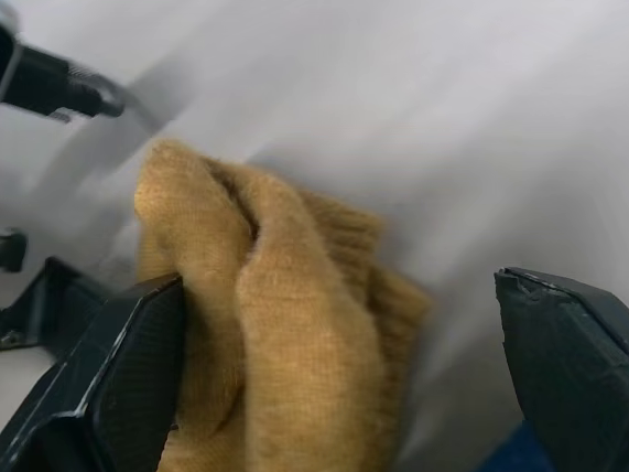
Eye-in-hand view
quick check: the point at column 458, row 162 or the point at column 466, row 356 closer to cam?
the point at column 466, row 356
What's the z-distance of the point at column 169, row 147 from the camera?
0.101 m
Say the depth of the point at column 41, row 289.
0.137 m
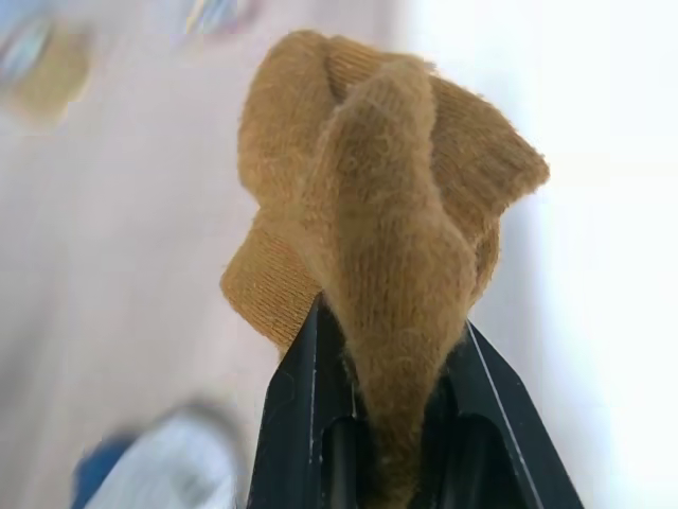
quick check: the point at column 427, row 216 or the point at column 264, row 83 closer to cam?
the point at column 427, row 216
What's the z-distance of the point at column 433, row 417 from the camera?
0.061 m
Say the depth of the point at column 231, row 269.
0.116 m
